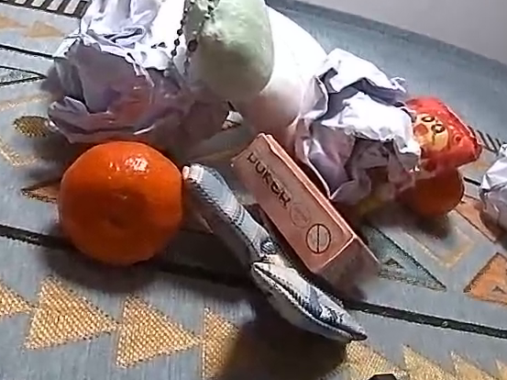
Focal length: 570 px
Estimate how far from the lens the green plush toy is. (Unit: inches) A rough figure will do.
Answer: 7 in
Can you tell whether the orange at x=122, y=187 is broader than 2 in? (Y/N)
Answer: N
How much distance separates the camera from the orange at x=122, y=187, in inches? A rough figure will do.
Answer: 7 in
